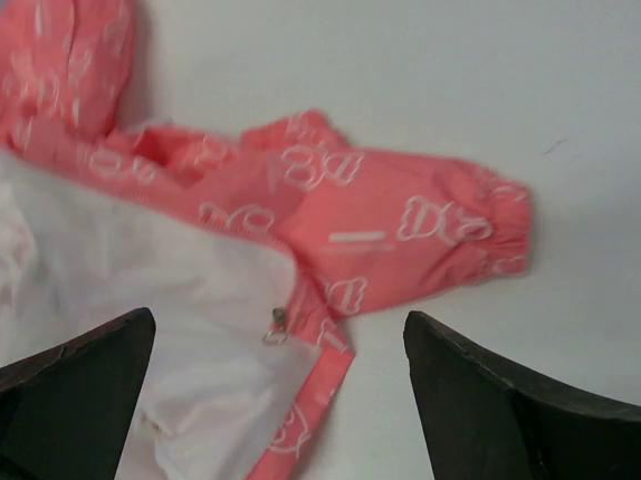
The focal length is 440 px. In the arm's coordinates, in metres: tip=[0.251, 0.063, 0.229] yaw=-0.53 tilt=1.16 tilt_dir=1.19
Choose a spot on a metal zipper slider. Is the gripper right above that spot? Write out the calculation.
Metal zipper slider: at (277, 335)
Where the gripper would land: (378, 356)
Error right in the picture ≈ -0.073 m
Error up in the picture ≈ 0.016 m
Picture right, in the arm's axes = (cos(yaw), sin(yaw)) = (cos(-0.53), sin(-0.53)) = (0.863, -0.506)
Picture up, in the arm's axes = (-sin(yaw), cos(yaw)) = (0.506, 0.863)
Move = error right × picture right + error up × picture up = -0.073 × (0.863, -0.506) + 0.016 × (0.506, 0.863) = (-0.055, 0.051) m
Goal = tip + move = (0.251, 0.063) + (-0.055, 0.051) = (0.196, 0.114) m
Length of the move = √((-0.055)² + 0.051²) = 0.075 m
Lined up (within 0.02 m)? 0.075 ≥ 0.02, so no
